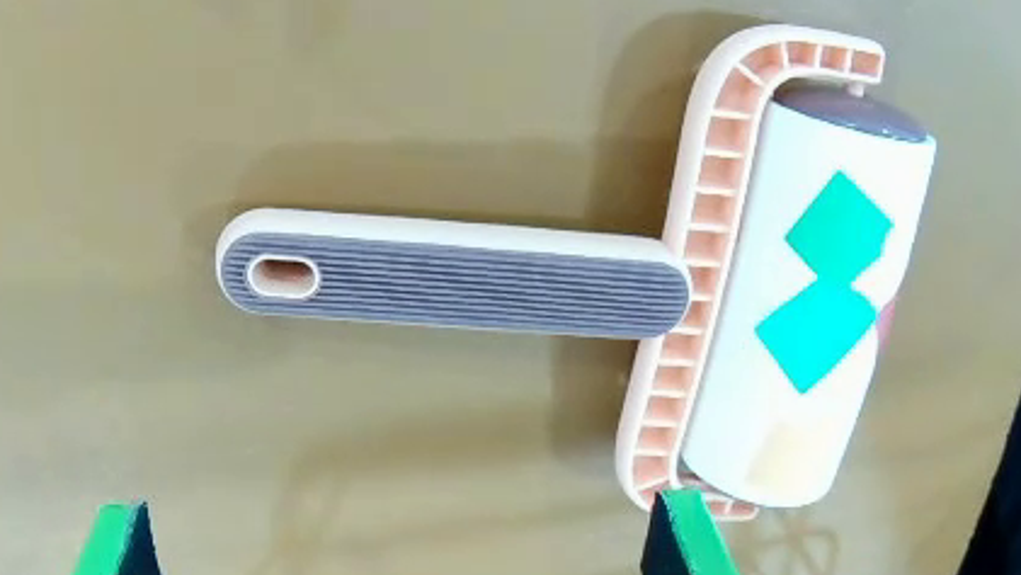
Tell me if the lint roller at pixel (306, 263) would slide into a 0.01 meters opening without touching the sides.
no
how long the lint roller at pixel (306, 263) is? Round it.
Looks like 0.12 meters.
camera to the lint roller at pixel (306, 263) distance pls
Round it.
Roughly 0.21 meters from the viewpoint.
